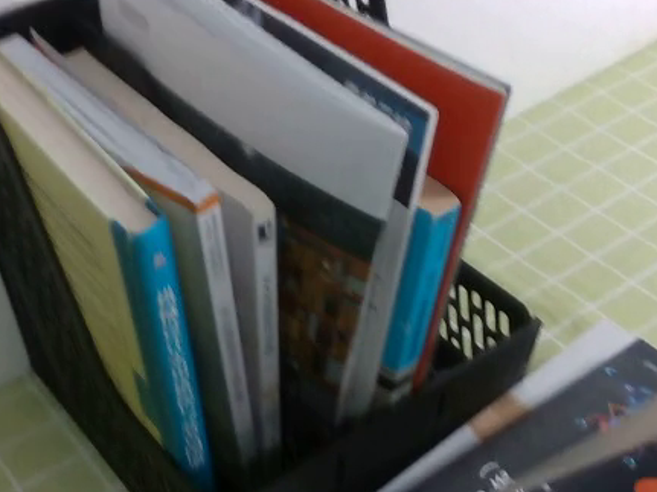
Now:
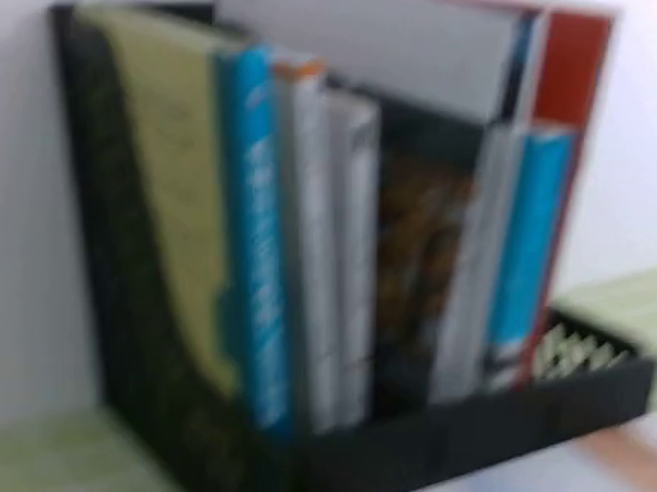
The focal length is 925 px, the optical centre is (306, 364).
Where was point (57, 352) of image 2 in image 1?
out of view
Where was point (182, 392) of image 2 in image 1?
[115, 419]
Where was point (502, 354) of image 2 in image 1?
[399, 375]
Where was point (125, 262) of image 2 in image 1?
[39, 299]
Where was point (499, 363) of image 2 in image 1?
[396, 382]
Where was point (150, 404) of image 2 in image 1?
[86, 406]
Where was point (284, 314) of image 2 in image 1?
[199, 379]
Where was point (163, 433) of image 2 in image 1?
[104, 433]
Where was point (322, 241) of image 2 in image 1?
[225, 326]
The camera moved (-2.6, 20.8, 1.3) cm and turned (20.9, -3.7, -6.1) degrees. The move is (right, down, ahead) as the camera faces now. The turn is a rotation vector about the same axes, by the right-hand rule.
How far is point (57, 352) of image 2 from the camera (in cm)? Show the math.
Same point in image 1: out of view, so can't triangulate
Depth by eye ≈ 61.4 cm
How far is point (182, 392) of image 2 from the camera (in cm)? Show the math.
Same point in image 1: (115, 419)
Lens distortion: small
Corrected for the turn = (115, 419) rotated by (-20.9, 3.7, 6.1) degrees = (139, 758)
Disparity in y = 758 − 392 = 366 px
Pixels from centre = 758 − 364 = 394 px
Depth = (focal length × move down − pixels from centre × move ahead) / disparity = (925 × 20.8 − 394 × 1.3) / 366 = (19240 − 512.2) / 366 = 18727.8 / 366 = 51.2 cm
